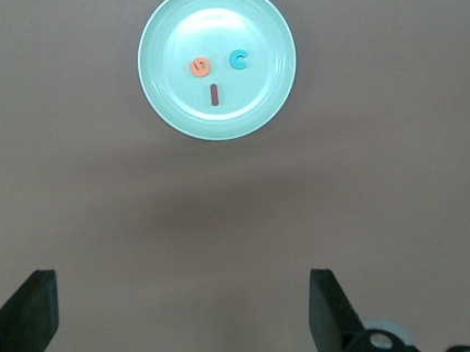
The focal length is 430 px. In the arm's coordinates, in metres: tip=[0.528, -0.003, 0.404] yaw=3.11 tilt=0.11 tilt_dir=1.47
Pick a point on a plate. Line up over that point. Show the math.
Plate: at (216, 56)
Going straight down, the gripper lands at: (206, 104)
Offset right in the picture ≈ 0.015 m
Offset up in the picture ≈ 0.061 m
Picture right, in the arm's axes = (cos(yaw), sin(yaw)) = (cos(3.11), sin(3.11)) = (-1.000, 0.032)
Picture up, in the arm's axes = (-sin(yaw), cos(yaw)) = (-0.032, -1.000)
Move = offset right × picture right + offset up × picture up = 0.015 × (-1.000, 0.032) + 0.061 × (-0.032, -1.000) = (-0.017, -0.061) m
Target = tip + move = (0.528, -0.003) + (-0.017, -0.061) = (0.511, -0.064) m
Length of the move = √((-0.017)² + (-0.061)²) = 0.063 m
Lined up already (within 0.02 m)? 0.063 ≥ 0.02, so no
